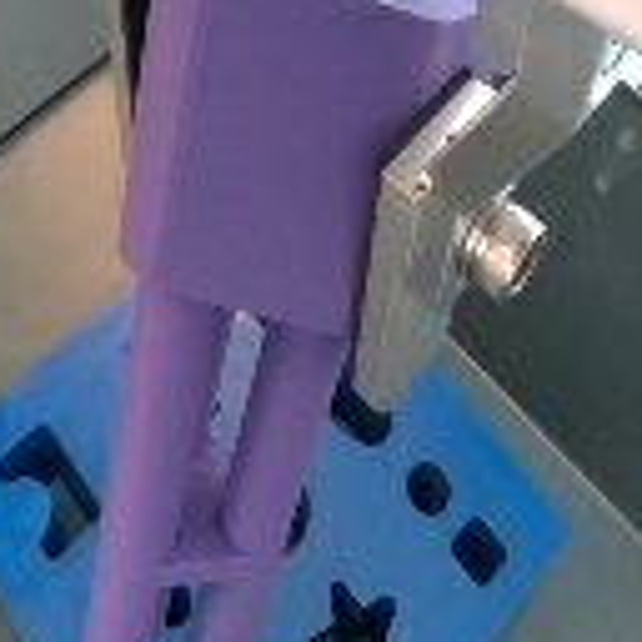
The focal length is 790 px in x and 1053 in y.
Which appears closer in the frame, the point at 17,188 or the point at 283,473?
the point at 283,473

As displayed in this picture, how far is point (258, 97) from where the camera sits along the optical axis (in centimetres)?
11.4

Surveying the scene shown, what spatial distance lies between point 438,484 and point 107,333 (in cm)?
18.4

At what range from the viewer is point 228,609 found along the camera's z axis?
177 millimetres

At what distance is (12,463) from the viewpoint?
14.97 inches

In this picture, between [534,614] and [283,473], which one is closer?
[283,473]

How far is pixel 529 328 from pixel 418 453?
0.105m

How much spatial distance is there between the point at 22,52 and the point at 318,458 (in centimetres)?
30.3

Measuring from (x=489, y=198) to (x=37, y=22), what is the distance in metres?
0.490

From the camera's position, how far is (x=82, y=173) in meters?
0.514

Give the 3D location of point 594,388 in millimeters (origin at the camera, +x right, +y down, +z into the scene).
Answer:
(151, 29, 454)

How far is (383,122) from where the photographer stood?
0.116 metres

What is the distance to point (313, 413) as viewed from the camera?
0.155m

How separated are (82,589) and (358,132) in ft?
0.929

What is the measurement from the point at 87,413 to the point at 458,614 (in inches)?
7.74

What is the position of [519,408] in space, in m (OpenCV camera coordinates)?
(0.119, 0.040, 0.487)

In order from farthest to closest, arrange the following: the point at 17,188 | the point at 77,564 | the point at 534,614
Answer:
the point at 17,188 → the point at 534,614 → the point at 77,564

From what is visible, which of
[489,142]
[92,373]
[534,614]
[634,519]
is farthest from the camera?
[634,519]

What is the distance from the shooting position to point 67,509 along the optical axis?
16.06 inches

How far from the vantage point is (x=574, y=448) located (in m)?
0.474

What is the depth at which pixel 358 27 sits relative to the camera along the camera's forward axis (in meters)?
0.110

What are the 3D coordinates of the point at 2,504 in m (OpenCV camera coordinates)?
(-0.154, 0.066, 0.360)

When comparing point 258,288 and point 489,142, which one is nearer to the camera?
point 489,142
